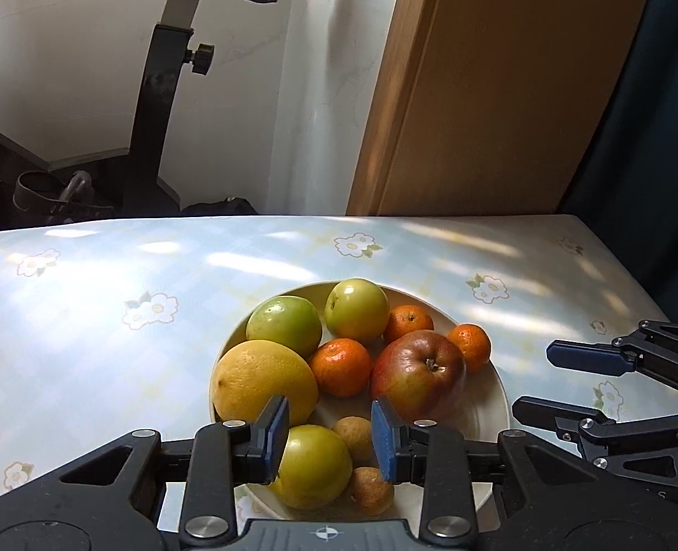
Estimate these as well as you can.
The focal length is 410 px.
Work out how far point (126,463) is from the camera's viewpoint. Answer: The range from the camera to point (126,463) is 76 mm.
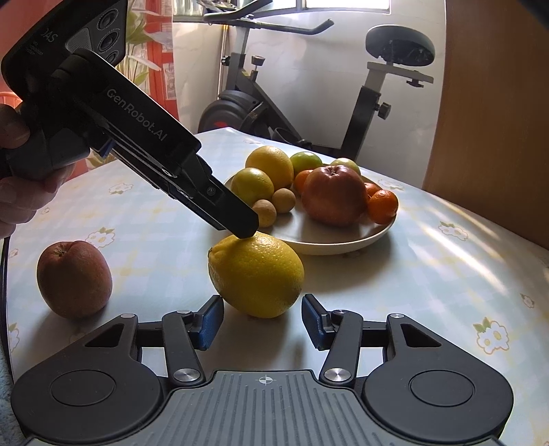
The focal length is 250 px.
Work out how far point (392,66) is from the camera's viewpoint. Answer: The range from the camera to point (392,66) is 536 mm.
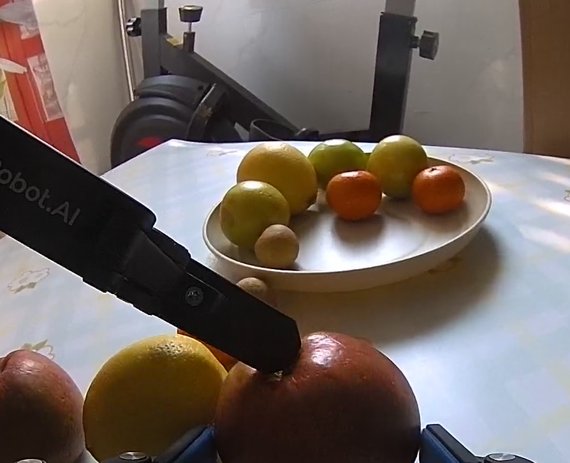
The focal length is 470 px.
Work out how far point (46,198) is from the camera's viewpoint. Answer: The range from the camera to point (46,198) is 85 mm.
